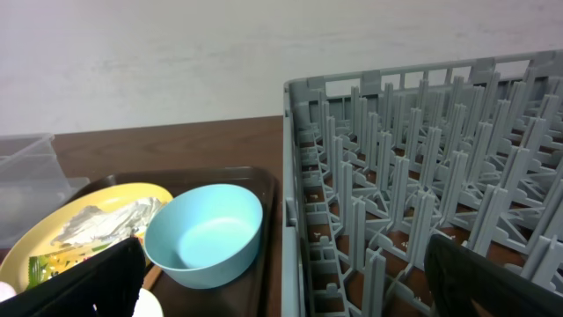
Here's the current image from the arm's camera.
Q1. Judging from the image, how far is pixel [281, 185] from pixel [483, 232]? Use cm. Roughly is fine.
A1. 24 centimetres

Q2. What's the z-distance of pixel [530, 246] from the camera? Use cm. Roughly is fine.
A2. 26 centimetres

Q3. What's the distance to pixel [14, 17] from the camera position? Use cm. Roughly is fine.
A3. 55 centimetres

